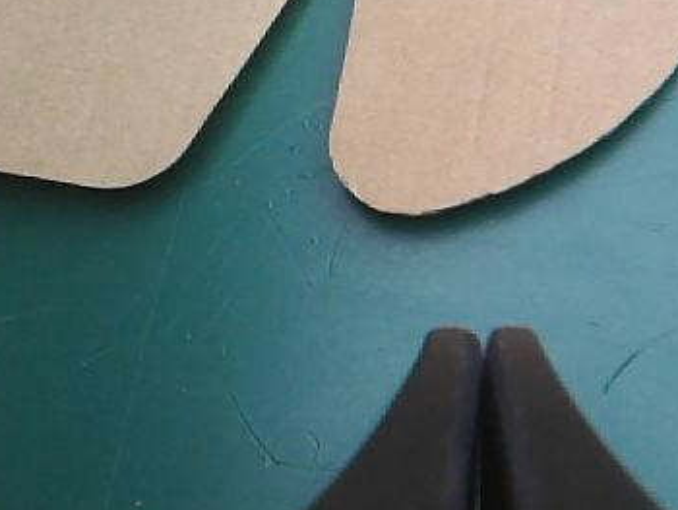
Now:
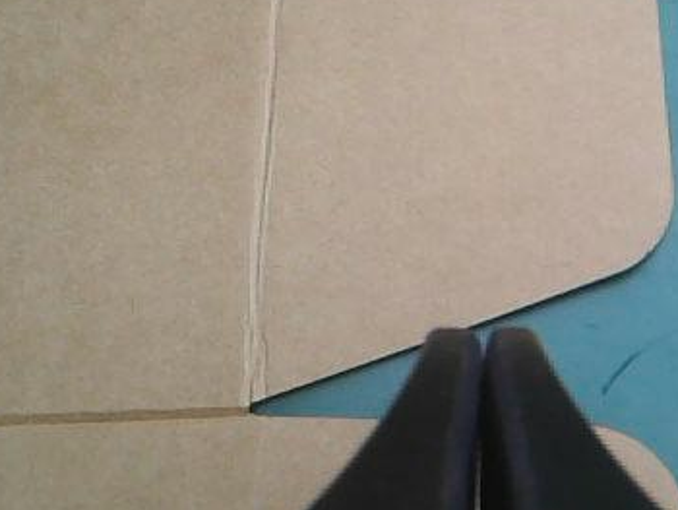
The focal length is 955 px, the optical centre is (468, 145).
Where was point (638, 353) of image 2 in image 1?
[639, 353]
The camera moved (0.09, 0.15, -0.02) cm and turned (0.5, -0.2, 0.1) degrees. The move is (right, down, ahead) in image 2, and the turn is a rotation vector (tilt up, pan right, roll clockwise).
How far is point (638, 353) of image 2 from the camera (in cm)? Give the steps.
Match in image 1: (639, 353)
Lens distortion: small
With the camera's turn undone = (639, 353) rotated by (-0.5, 0.2, -0.1) degrees = (643, 362)
Disparity in y = 362 - 353 = 9 px, too small to triangulate
Depth: about 20.5 cm
